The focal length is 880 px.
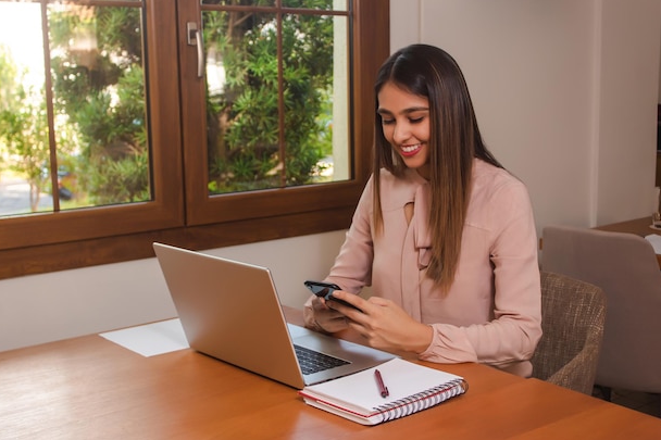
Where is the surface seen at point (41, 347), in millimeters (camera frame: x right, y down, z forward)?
(-635, 280, 1926)

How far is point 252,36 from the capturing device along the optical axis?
273cm

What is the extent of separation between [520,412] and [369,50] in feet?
5.70

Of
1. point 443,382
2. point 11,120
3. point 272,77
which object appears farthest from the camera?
point 272,77

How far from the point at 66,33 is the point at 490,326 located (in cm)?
138

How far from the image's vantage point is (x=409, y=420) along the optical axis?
1.45 metres

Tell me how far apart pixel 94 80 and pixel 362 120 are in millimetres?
936

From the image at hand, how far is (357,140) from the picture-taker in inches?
117

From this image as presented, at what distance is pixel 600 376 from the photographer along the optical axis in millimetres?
2766

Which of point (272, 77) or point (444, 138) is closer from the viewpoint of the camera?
point (444, 138)

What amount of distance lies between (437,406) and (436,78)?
0.80 m

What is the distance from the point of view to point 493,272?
2014mm

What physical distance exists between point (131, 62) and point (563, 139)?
1923mm

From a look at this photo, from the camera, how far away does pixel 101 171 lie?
2.49 meters

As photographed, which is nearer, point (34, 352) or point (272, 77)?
point (34, 352)

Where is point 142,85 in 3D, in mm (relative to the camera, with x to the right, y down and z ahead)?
(-539, -388, 2518)

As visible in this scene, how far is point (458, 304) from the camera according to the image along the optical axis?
2.01 meters

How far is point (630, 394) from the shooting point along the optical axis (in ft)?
11.7

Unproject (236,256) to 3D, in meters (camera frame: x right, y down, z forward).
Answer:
(-0.29, 0.11, 2.72)

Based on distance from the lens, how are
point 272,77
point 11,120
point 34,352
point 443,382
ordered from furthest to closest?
1. point 272,77
2. point 11,120
3. point 34,352
4. point 443,382

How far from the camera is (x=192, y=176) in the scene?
2600 millimetres

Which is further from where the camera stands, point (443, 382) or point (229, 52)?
point (229, 52)

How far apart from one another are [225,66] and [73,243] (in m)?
0.72
